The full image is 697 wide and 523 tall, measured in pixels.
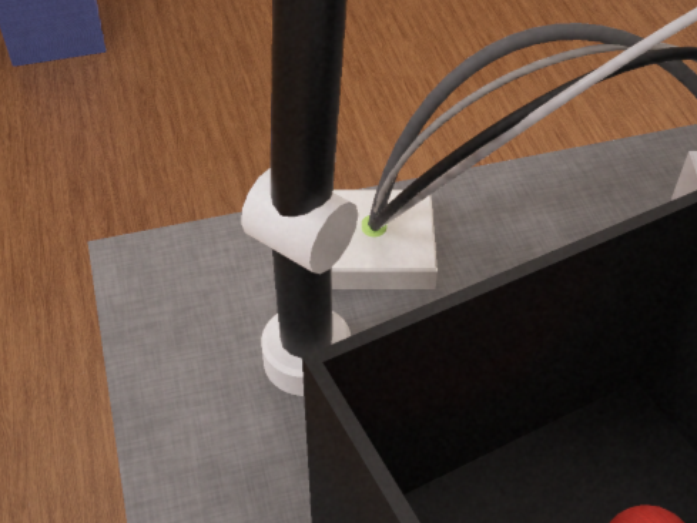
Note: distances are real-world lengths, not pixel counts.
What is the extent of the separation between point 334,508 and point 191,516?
0.506 feet

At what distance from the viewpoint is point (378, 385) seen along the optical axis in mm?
583

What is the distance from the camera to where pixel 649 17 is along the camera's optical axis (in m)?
2.703

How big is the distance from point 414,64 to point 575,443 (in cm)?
193.1

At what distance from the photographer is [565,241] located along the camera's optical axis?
887mm

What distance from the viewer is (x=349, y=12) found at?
271.0 centimetres

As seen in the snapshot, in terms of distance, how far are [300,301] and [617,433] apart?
0.273m

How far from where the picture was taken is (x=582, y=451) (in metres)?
0.742

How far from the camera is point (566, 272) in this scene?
1.959 feet

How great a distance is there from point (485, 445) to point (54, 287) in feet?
5.001

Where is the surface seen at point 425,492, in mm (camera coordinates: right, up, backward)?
(58, -173, -719)

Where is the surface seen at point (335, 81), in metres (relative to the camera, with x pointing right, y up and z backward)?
(-0.008, 0.107, -0.576)

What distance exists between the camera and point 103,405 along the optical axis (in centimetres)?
187.3

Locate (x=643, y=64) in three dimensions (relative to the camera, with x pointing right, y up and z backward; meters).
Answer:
(0.208, 0.139, -0.676)

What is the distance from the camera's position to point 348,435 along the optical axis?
50.4cm

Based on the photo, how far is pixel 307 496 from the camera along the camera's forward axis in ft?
2.363

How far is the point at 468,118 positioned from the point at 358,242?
163.7 cm
